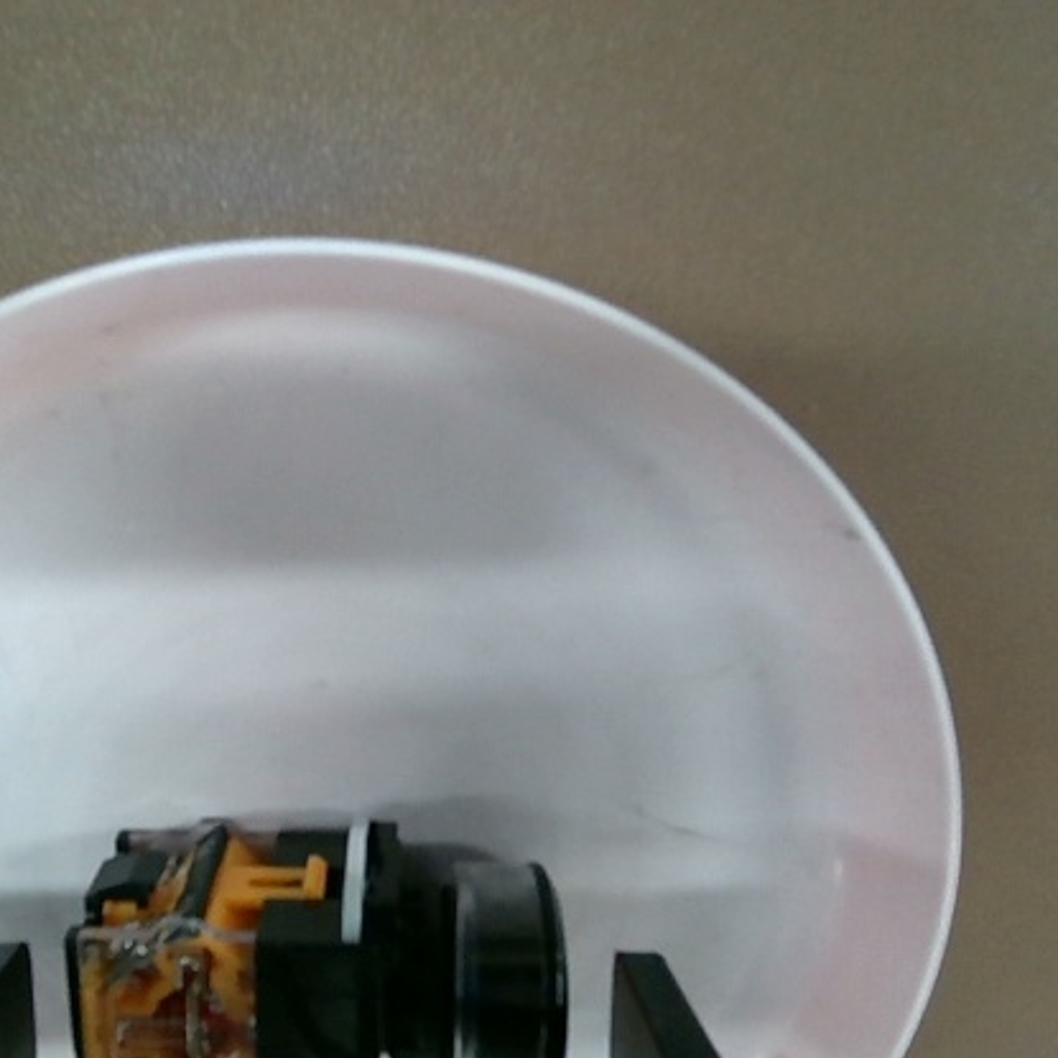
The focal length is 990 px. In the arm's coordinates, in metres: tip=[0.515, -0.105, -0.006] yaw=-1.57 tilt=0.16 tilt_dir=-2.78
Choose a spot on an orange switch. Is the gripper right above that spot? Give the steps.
Orange switch: pixel (314, 985)
Going straight down, the gripper lands at: (331, 975)
Error right in the picture ≈ -0.002 m
Error up in the picture ≈ 0.020 m
Picture right, in the arm's axes = (cos(yaw), sin(yaw)) = (cos(-1.57), sin(-1.57)) = (0.001, -1.000)
Picture up, in the arm's axes = (-sin(yaw), cos(yaw)) = (1.000, 0.001)
Move = error right · picture right + error up · picture up = -0.002 · (0.001, -1.000) + 0.020 · (1.000, 0.001) = (0.020, 0.002) m
Goal = tip + move = (0.515, -0.105) + (0.020, 0.002) = (0.535, -0.103) m
Distance to move = √(0.020² + 0.002²) = 0.02010 m
Lined up (within 0.02 m)? 0.02010 ≥ 0.02, so no
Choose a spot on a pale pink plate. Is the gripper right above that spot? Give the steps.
Pale pink plate: pixel (291, 564)
Going straight down, the gripper lands at: (331, 975)
Error right in the picture ≈ -0.004 m
Error up in the picture ≈ 0.071 m
Picture right, in the arm's axes = (cos(yaw), sin(yaw)) = (cos(-1.57), sin(-1.57)) = (0.001, -1.000)
Picture up, in the arm's axes = (-sin(yaw), cos(yaw)) = (1.000, 0.001)
Move = error right · picture right + error up · picture up = -0.004 · (0.001, -1.000) + 0.071 · (1.000, 0.001) = (0.071, 0.004) m
Goal = tip + move = (0.515, -0.105) + (0.071, 0.004) = (0.586, -0.101) m
Distance to move = √(0.071² + 0.004²) = 0.071 m
Lined up (within 0.02 m)? 0.071 ≥ 0.02, so no
